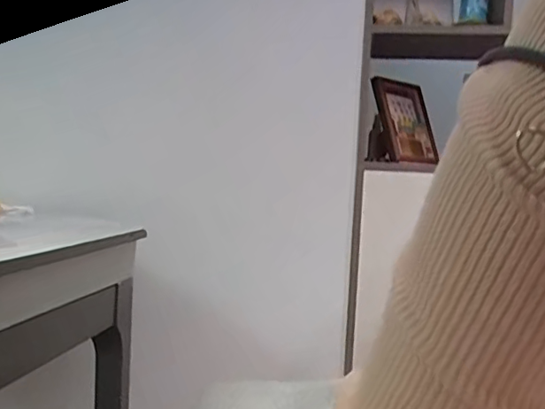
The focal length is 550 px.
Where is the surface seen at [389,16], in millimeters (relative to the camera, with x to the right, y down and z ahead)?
(265, -424, 1243)

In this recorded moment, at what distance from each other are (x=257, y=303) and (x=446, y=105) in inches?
28.37

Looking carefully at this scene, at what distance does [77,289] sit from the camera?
2.861 ft

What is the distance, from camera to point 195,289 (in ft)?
4.422

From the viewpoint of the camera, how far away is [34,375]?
0.810 metres

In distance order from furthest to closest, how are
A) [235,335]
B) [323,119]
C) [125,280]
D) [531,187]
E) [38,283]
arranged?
[235,335]
[323,119]
[125,280]
[38,283]
[531,187]

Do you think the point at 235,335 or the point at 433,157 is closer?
the point at 433,157

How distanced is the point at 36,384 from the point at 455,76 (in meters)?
1.211

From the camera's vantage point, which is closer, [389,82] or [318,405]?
[318,405]

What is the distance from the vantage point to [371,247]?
4.134 feet

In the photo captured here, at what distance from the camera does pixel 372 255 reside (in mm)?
1247

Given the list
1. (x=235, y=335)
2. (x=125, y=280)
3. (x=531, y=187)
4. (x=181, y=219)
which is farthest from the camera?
(x=235, y=335)

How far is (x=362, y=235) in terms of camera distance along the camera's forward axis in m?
1.236

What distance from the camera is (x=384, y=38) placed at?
1.238m

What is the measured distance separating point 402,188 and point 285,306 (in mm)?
506

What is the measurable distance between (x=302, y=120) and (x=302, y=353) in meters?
0.782

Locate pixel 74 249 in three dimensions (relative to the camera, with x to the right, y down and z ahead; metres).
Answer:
(-0.291, 0.066, 0.811)

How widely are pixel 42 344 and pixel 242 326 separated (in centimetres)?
75.7

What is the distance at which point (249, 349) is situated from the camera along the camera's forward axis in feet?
5.111

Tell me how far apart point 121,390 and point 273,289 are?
471 mm

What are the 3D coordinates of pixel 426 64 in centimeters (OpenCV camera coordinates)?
(39.2, -35.8, 140.5)

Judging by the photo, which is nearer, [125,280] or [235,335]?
[125,280]

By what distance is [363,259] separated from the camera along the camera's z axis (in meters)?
1.230
